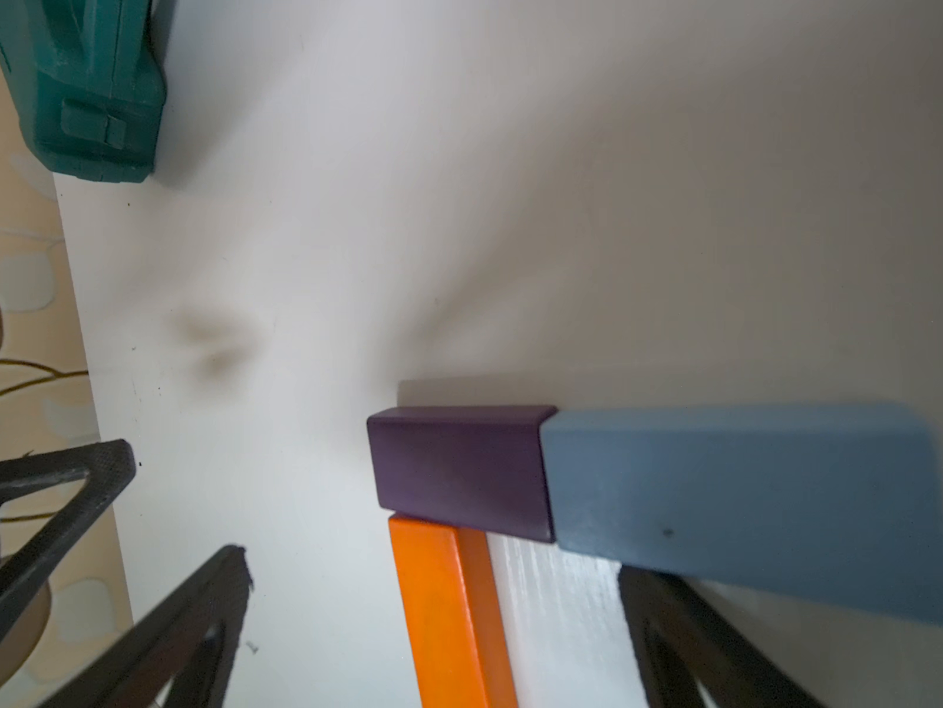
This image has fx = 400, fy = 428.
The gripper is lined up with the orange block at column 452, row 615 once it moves 0.007 metres right and 0.034 metres down.
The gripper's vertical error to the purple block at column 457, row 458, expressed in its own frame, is 0.013 metres up.
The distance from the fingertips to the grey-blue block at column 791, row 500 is 0.074 metres.
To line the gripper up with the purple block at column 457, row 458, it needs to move 0.008 metres right.
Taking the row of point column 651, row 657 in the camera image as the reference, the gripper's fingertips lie above it.
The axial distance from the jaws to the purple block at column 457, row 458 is 0.025 metres.
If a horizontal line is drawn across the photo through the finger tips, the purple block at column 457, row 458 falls above it.
